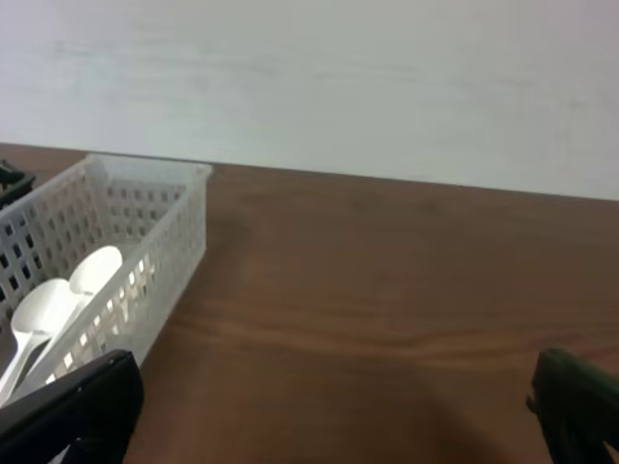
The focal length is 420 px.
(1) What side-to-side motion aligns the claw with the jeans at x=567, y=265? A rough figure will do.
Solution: Not in view
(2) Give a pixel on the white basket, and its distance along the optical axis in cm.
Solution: x=165, y=244, 31 cm
